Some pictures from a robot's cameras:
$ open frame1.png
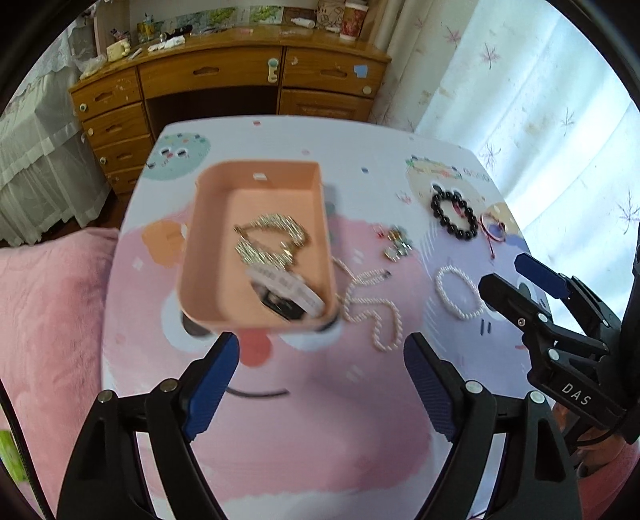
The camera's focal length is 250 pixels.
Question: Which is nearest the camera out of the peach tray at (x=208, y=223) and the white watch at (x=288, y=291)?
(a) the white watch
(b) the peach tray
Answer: (a)

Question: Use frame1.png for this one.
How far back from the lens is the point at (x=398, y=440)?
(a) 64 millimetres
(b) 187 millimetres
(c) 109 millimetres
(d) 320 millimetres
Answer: (b)

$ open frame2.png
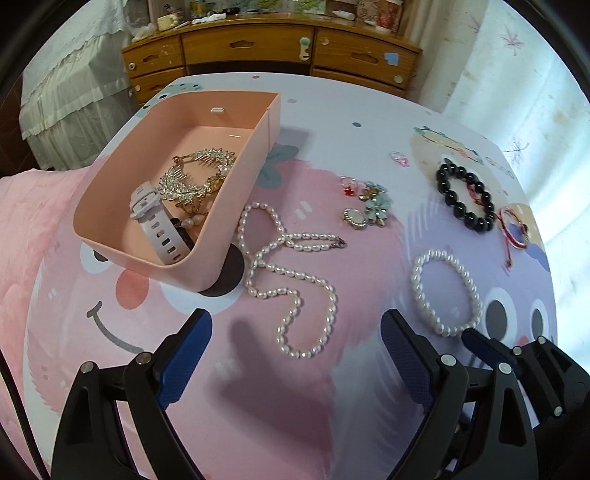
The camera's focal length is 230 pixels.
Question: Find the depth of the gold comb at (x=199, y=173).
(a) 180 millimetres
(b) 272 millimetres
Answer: (a)

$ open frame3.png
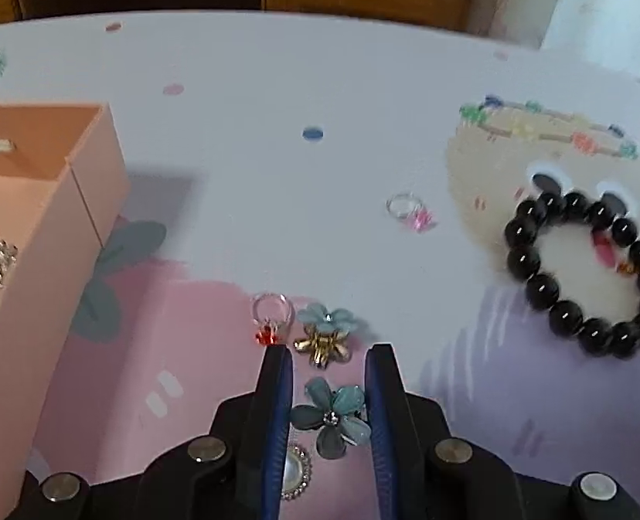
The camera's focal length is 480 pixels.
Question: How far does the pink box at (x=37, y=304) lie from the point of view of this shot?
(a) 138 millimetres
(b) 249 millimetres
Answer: (a)

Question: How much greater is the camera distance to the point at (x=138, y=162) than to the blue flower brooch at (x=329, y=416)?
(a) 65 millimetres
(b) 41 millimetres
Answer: (a)

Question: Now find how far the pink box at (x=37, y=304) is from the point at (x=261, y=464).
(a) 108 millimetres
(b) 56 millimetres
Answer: (a)

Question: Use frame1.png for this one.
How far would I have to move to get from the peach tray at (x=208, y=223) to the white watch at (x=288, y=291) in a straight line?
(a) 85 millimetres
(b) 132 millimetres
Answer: (b)

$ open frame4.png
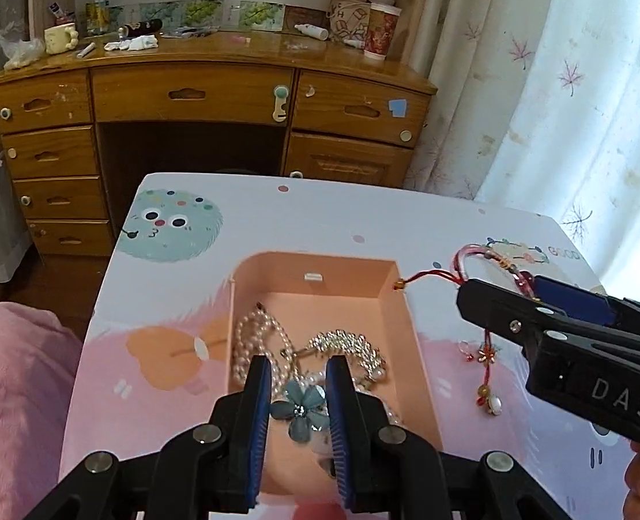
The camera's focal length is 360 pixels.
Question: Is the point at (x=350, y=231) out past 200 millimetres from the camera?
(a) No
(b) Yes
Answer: (b)

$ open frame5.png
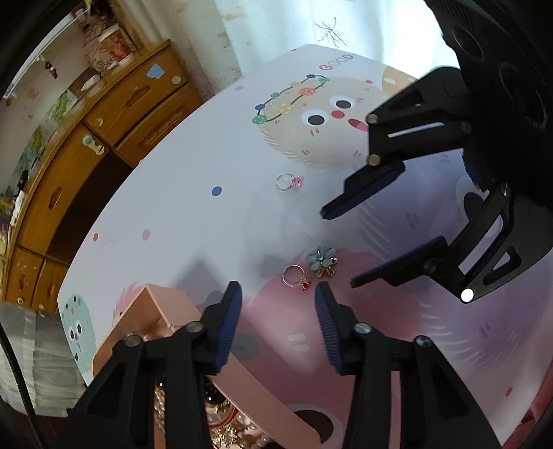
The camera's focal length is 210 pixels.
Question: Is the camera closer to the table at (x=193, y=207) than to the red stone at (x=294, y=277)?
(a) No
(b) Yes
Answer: (a)

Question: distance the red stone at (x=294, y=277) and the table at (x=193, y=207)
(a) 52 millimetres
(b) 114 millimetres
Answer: (b)

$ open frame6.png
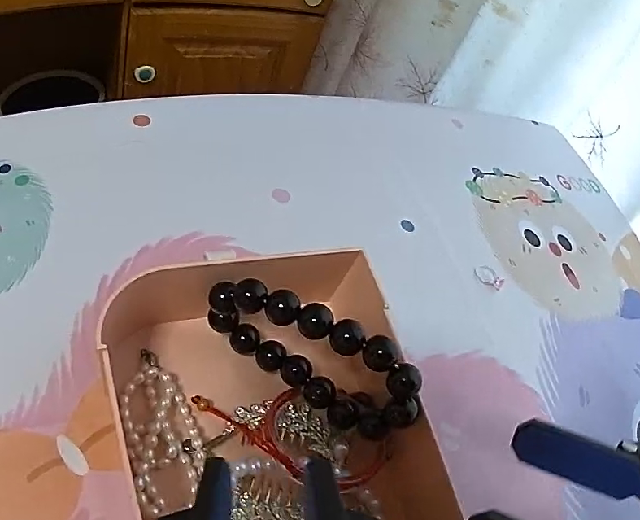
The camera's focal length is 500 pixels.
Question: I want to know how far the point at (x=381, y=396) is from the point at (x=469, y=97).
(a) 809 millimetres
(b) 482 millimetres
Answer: (b)

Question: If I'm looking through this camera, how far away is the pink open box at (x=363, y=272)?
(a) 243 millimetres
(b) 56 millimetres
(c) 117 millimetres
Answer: (a)

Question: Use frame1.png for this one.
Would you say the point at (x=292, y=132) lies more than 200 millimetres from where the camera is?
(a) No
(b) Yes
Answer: (b)

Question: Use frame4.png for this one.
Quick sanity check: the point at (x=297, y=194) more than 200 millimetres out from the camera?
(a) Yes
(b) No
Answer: (a)

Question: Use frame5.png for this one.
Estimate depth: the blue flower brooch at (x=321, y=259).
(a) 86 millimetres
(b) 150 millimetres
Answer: (b)

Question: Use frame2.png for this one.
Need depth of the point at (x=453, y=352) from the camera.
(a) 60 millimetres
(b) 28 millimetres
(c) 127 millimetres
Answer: (c)

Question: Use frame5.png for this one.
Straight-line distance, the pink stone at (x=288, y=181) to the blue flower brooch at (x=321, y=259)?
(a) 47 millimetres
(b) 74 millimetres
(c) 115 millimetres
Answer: (b)

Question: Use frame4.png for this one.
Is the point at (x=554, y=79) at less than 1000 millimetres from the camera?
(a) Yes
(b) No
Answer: (a)

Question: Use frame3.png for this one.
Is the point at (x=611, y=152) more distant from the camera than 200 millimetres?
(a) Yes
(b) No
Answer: (a)

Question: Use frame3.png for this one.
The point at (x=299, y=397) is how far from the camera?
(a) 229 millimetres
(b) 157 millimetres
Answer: (b)

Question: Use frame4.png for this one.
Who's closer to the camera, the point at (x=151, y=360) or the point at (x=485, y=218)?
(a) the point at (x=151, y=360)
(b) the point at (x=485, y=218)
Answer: (a)

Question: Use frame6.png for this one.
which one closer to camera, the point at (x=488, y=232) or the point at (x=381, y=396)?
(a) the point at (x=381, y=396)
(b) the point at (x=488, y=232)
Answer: (a)

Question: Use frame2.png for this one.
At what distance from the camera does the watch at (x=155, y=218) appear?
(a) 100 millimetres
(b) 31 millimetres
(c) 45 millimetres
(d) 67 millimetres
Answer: (a)

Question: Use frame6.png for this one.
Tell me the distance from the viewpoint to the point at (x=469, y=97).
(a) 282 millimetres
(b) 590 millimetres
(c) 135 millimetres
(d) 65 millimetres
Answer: (b)

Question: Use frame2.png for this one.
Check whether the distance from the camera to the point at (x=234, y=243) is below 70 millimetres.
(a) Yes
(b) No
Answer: (b)

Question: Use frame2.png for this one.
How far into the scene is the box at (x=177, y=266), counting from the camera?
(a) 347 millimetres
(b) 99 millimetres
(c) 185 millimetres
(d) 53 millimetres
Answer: (b)

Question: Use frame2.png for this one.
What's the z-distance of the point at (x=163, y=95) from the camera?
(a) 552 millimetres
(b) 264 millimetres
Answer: (b)

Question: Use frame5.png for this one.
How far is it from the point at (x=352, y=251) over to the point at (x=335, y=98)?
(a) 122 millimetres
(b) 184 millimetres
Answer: (b)

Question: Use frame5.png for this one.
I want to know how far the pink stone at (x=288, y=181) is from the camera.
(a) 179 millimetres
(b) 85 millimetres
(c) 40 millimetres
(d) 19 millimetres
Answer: (a)

